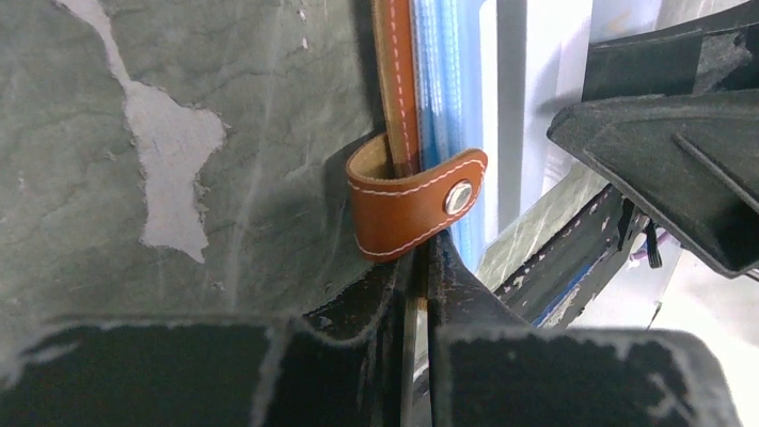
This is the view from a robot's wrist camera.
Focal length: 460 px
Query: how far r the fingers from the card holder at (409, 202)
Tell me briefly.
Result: Straight-line range from the fingertips to the card holder at (409, 202): 4.9 cm.
